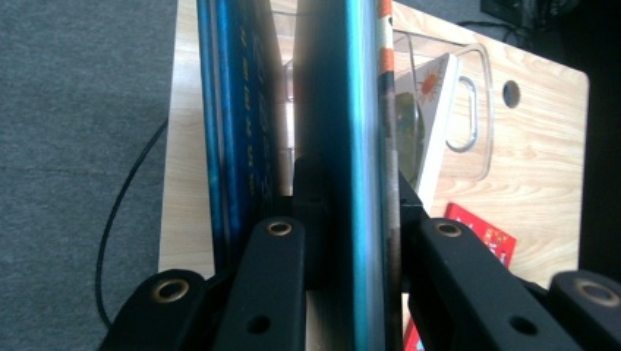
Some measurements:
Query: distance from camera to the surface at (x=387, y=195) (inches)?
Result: 2.6 in, roughly.
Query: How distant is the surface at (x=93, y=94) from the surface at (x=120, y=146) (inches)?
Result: I get 6.0 in.
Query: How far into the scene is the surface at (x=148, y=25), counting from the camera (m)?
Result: Roughly 0.888 m.
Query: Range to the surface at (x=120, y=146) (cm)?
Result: Approximately 86.5 cm.
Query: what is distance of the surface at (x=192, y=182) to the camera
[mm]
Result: Approximately 336 mm.
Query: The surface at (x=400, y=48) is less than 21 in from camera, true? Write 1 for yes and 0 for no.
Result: 1
